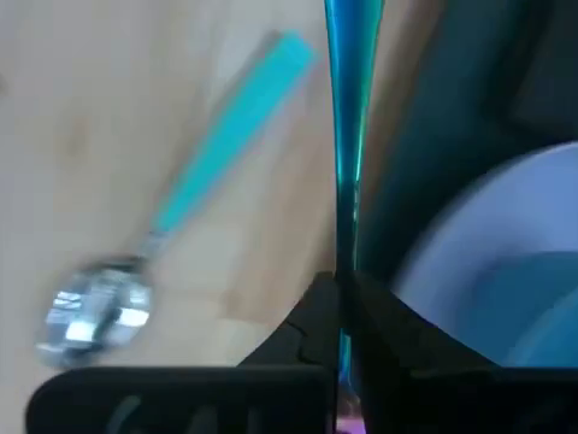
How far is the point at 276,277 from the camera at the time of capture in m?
0.247

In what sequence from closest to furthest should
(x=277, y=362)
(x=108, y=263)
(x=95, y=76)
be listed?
1. (x=277, y=362)
2. (x=95, y=76)
3. (x=108, y=263)

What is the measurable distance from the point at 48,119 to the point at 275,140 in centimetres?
10.4

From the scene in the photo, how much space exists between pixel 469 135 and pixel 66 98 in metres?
0.223

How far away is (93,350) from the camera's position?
22.7cm

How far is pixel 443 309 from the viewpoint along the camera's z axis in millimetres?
286

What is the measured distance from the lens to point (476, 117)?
0.242m

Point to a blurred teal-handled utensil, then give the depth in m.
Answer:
[348,133], 0.093 m

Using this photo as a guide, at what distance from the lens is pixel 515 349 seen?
21.7 cm

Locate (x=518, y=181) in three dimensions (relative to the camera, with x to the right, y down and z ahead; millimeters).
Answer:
(162, -25, 269)

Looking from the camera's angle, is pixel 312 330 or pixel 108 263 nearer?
pixel 312 330

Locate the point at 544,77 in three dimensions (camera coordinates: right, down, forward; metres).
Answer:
(0.167, -0.091, 0.247)

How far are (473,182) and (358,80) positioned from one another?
20.4 centimetres

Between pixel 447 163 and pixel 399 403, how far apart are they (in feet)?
0.704

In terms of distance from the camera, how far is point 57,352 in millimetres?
223

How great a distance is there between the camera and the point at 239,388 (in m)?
0.035

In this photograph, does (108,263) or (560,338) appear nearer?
(108,263)

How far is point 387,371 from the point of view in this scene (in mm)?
66
